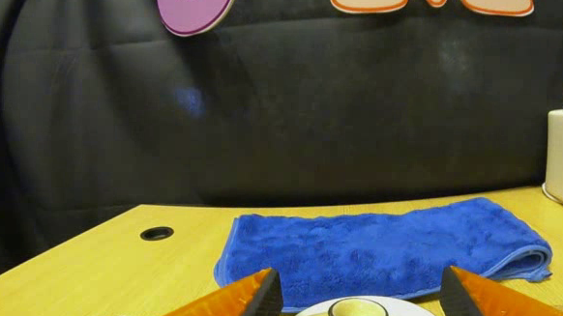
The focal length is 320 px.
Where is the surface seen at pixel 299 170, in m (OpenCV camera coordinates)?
(0.028, 0.023, 0.496)

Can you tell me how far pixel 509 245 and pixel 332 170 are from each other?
30.6 cm

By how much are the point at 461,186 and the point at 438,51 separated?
0.254m

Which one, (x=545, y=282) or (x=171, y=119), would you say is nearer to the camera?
(x=545, y=282)

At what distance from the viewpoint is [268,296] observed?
0.443 feet

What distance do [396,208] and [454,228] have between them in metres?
0.161

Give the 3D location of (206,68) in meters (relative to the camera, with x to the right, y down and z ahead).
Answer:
(-0.129, -0.162, 0.481)

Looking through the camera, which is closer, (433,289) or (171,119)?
(433,289)

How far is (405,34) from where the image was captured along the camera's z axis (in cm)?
39.7

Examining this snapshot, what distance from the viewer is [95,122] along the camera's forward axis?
0.551 metres

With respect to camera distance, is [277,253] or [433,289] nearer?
[433,289]

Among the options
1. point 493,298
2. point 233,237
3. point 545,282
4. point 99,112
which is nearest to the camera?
point 493,298

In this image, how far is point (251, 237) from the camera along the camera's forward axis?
33.7 cm

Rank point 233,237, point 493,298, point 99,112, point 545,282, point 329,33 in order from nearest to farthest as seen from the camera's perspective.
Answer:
point 493,298, point 545,282, point 233,237, point 329,33, point 99,112

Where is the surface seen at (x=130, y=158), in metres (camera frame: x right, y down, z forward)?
(-0.300, 0.006, 0.556)

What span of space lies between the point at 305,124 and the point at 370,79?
0.125 m

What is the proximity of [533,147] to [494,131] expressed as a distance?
3.34 inches

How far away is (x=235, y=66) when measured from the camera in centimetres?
46.9

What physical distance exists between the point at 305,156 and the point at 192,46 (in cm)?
28.2

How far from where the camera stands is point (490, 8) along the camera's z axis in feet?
1.141

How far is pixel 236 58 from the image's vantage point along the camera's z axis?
18.33 inches

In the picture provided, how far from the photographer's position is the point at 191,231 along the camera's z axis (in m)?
0.442

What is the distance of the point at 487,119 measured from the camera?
0.398 m
